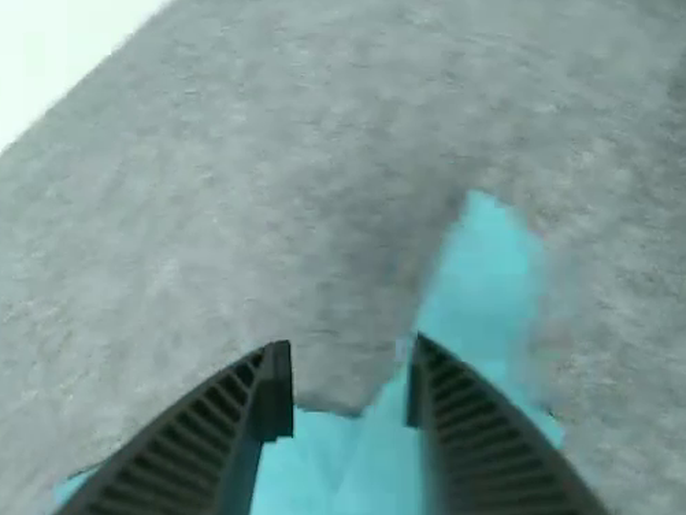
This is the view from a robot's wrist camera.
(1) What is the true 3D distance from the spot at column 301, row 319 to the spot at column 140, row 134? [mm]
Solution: 172
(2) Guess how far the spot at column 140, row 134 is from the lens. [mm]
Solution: 398
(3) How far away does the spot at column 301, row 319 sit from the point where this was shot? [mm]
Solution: 330
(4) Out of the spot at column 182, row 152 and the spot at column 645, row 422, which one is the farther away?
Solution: spot at column 182, row 152
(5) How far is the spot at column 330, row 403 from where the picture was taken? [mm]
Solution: 311
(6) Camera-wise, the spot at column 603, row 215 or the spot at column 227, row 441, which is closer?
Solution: spot at column 227, row 441
